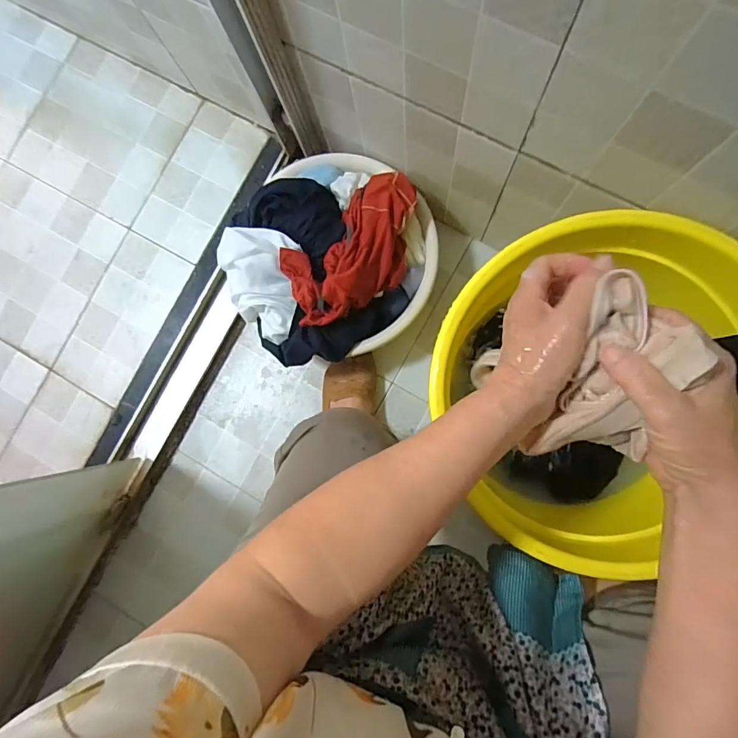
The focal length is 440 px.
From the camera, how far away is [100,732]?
0.562 feet

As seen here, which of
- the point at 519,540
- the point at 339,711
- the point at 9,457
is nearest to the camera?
the point at 339,711

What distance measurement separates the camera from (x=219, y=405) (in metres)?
0.822

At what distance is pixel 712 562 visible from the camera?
0.280 metres

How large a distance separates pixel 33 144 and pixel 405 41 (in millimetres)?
829

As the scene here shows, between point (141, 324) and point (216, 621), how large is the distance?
698 mm

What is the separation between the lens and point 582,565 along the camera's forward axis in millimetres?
427

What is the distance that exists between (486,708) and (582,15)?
55.0 cm

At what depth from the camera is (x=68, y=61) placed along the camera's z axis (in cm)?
88.8

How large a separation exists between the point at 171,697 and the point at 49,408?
2.639 ft

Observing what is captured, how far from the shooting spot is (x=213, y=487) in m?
0.802

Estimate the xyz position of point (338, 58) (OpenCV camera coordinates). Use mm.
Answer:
(-37, -370, 530)

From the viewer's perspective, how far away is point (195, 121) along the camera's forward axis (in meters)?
0.849

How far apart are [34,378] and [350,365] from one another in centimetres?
59.1

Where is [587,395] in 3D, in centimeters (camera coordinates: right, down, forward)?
(16.1, 2.0, 32.8)

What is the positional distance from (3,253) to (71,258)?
138 millimetres

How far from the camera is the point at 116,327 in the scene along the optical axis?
2.702ft

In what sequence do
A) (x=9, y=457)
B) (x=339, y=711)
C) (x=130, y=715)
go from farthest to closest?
1. (x=9, y=457)
2. (x=339, y=711)
3. (x=130, y=715)

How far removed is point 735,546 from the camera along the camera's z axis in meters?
0.274

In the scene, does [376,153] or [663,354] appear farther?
[376,153]

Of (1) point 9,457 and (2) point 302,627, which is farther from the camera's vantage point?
(1) point 9,457

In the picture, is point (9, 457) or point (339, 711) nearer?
point (339, 711)

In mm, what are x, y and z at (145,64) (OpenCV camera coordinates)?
(-433, -590, 863)
